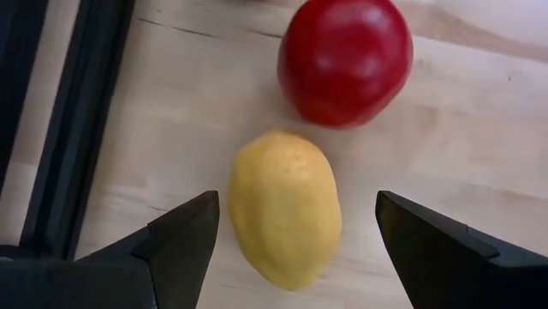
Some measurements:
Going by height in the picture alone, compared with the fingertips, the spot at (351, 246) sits lower.
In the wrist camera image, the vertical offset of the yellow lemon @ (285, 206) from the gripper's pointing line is 0.009 metres down.
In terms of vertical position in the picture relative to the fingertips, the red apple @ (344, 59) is further up.
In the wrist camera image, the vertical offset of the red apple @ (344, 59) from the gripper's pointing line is 0.054 metres up.
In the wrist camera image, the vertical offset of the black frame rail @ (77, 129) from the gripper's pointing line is 0.014 metres up.
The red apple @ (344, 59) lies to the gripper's right.
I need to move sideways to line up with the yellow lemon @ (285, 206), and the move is 0.006 metres left.
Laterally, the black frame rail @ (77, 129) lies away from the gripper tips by 0.131 metres left.
